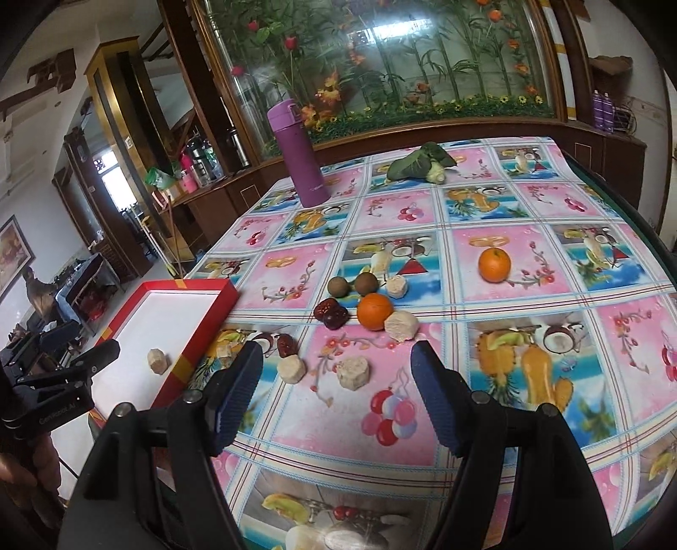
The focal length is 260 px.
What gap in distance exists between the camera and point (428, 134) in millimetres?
1084

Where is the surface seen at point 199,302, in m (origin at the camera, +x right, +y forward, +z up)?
(-0.208, 0.361, -0.035)

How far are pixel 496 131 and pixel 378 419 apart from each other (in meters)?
1.361

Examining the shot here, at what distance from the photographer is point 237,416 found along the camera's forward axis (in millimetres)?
78

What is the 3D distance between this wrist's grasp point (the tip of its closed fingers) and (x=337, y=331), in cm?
12.3

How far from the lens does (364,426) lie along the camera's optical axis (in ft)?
0.553

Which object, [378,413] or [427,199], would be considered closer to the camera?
[378,413]

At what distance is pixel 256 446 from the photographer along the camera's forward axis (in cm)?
17.4

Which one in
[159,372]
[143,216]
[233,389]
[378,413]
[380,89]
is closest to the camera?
[233,389]

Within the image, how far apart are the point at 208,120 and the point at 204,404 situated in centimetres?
181.5

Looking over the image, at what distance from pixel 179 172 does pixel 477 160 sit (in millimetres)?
2111

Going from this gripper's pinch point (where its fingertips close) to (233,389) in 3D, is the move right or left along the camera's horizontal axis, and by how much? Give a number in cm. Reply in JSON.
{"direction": "left", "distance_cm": 3.7}

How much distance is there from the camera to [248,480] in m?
0.149

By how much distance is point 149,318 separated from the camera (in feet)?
1.198

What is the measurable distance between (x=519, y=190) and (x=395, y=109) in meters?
1.081

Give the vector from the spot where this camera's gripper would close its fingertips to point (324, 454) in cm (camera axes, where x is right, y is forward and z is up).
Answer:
(-0.9, 2.9, -9.0)

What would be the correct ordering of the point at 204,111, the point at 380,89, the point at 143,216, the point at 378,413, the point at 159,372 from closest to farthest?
the point at 378,413 → the point at 159,372 → the point at 380,89 → the point at 204,111 → the point at 143,216

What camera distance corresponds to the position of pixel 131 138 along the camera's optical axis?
138.8cm

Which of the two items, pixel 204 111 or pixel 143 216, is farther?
pixel 143 216

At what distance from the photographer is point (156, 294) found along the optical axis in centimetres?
42.3

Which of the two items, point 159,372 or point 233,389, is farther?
point 159,372

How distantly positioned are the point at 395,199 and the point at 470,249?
0.199 meters

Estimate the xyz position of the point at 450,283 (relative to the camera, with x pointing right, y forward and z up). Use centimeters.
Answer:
(11.8, 25.0, -0.4)

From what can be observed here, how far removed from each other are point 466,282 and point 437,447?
0.165 m

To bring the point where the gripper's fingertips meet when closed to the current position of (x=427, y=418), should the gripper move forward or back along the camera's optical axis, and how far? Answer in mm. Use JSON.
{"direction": "forward", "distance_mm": 28}

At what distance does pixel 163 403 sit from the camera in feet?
0.686

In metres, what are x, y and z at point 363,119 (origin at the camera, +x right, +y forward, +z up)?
(0.151, 1.212, 0.863)
